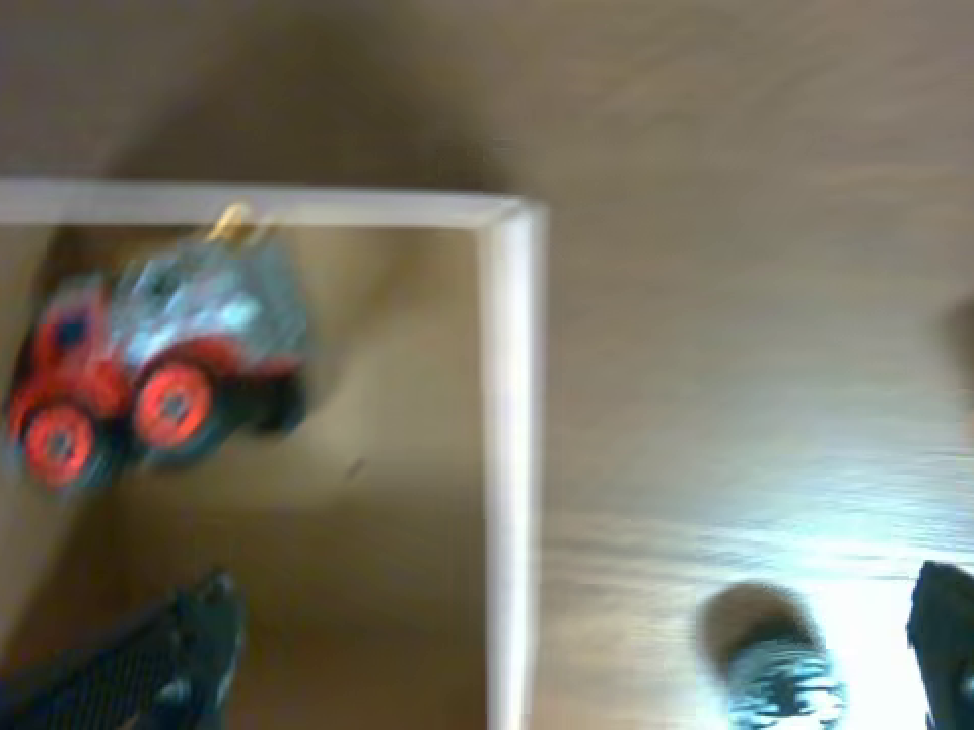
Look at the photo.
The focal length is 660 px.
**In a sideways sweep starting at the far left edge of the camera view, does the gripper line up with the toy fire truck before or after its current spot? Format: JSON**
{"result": "before"}

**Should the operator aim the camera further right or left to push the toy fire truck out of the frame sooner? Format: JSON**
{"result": "right"}

